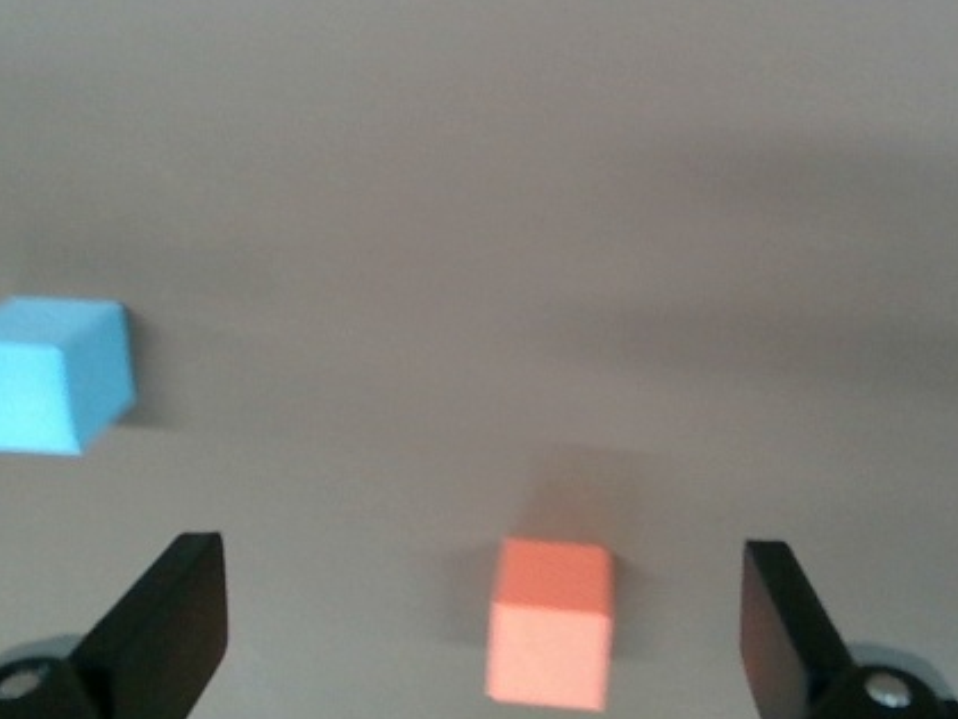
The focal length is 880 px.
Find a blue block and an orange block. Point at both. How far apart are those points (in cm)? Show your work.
Blue block: at (39, 374), depth ≈ 43.2 cm
Orange block: at (551, 624), depth ≈ 46.5 cm
Offset across the image ≈ 28.8 cm
Depth offset = 46.5 − 43.2 = 3.3 cm
Straight-line distance = √(offset across the image² + depth offset²) = √(28.8² + 3.3²) = 29.0 cm
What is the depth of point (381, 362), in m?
0.487
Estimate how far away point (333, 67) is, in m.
0.440
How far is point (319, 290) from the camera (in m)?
0.475
